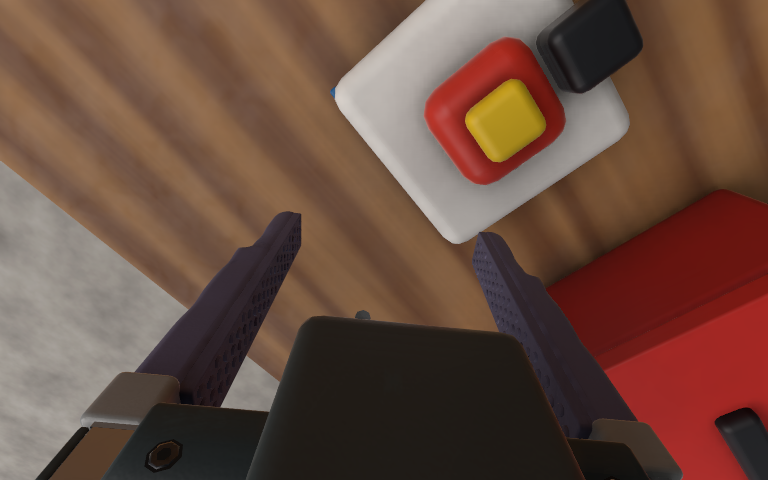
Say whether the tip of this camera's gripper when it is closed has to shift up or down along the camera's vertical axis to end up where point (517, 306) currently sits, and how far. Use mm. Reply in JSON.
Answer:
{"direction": "down", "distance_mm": 22}

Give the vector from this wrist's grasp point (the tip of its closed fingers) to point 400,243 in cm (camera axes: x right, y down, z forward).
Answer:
(1.2, 0.4, 13.7)

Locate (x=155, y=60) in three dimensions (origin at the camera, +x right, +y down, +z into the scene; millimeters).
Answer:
(-157, -123, 247)

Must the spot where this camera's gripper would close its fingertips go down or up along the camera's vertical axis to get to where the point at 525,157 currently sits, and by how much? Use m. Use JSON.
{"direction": "up", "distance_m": 0.042}

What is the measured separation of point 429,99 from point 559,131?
0.07 m

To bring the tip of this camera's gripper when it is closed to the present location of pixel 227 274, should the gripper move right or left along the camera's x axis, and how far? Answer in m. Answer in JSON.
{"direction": "left", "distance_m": 0.051}

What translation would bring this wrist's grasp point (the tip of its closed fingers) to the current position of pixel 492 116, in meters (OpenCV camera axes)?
(0.046, -0.054, -0.007)

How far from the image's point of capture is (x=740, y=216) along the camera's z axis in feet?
0.81

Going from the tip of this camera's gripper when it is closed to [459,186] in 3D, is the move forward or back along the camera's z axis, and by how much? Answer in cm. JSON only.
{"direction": "forward", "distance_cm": 5.2}

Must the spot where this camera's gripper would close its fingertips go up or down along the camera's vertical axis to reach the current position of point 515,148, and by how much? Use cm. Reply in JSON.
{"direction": "up", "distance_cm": 4.2}

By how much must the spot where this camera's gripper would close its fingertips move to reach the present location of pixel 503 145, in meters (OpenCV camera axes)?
(0.053, -0.043, -0.002)

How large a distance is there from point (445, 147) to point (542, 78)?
5.4cm

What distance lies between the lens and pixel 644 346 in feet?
0.74

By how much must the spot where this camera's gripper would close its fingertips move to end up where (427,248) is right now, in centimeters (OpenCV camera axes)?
(3.5, 0.8, 13.8)

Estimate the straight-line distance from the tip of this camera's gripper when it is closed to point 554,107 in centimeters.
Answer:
10.2

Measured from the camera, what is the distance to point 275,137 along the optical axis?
26.9cm

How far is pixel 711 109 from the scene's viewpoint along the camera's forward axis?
0.836ft

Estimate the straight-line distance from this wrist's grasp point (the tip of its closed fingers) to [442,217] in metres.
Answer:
0.07

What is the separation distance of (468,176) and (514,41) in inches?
2.58

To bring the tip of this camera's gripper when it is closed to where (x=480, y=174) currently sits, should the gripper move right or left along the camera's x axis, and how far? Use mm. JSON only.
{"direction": "right", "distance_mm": 48}
